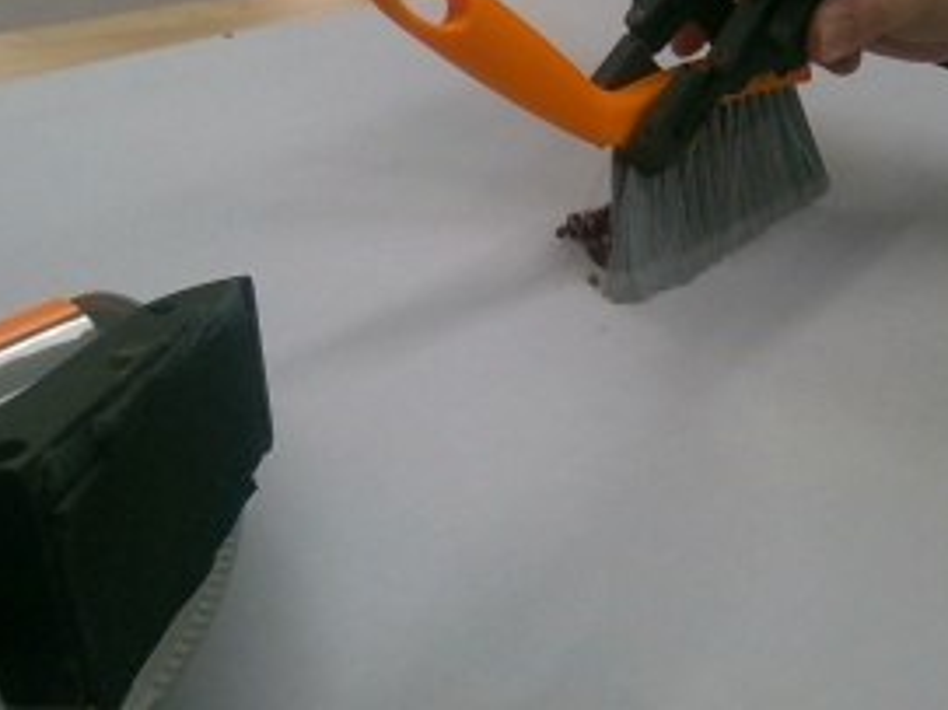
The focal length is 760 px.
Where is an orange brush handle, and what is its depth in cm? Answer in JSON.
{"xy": [484, 36], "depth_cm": 23.5}
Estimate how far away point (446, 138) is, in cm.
36.4
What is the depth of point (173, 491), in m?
0.069
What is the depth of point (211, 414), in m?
0.075
